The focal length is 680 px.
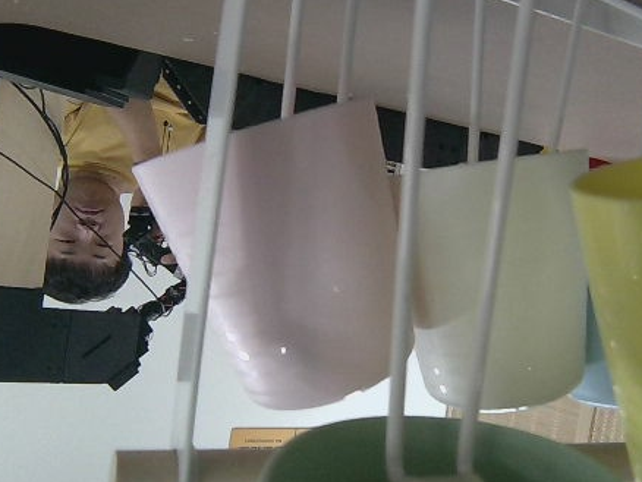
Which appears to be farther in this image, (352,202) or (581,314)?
(581,314)

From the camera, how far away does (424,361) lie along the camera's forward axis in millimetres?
233

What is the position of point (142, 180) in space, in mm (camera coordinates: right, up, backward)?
(-50, 17, -196)

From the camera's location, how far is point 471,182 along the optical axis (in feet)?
0.66

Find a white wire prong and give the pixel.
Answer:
(488, 287)

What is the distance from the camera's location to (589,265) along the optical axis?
155 mm

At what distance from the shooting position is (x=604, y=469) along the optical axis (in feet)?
0.45

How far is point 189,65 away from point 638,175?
0.45 m

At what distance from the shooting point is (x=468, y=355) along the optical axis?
0.712ft

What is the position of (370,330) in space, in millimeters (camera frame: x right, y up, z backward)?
(14, -25, -193)

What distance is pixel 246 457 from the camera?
16.3cm

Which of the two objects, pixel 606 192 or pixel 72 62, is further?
pixel 72 62

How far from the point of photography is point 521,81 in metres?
0.14

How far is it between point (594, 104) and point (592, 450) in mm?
327

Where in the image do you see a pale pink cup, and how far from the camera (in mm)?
[285,273], 184 mm

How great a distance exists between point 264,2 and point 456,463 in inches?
10.89

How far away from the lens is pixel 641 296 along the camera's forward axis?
139mm

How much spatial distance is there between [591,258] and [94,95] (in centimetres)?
51.6

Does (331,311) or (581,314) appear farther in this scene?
(581,314)
